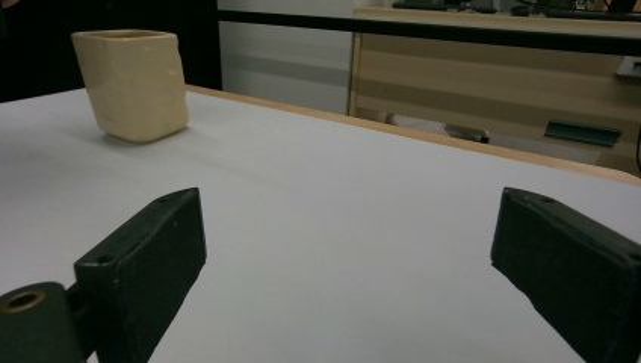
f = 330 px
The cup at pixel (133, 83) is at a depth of 0.33 m.
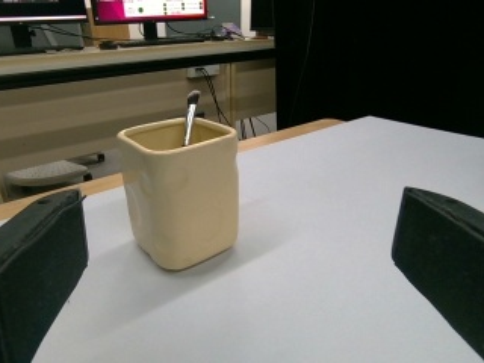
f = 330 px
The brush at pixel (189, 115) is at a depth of 0.30 m.
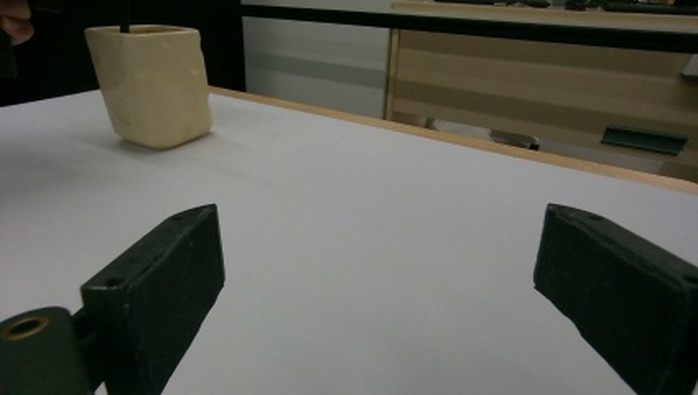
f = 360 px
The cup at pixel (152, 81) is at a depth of 0.33 m.
